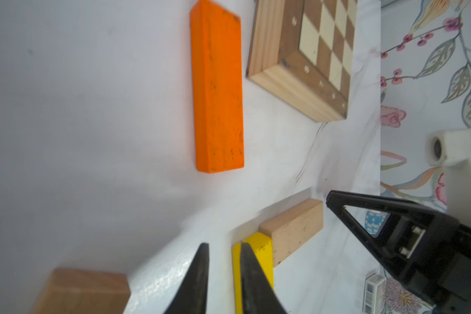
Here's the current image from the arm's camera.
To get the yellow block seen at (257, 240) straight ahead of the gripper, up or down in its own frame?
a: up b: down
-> b
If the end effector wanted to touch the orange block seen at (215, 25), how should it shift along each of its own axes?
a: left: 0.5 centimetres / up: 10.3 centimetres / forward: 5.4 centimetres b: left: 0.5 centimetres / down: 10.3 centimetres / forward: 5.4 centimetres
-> a
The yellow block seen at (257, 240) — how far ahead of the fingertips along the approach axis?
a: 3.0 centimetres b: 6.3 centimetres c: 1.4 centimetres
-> a
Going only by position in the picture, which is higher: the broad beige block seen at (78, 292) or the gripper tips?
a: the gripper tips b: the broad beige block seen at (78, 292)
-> a
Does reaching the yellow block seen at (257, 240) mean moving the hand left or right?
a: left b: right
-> b
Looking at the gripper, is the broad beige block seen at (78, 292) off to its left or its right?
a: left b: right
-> a
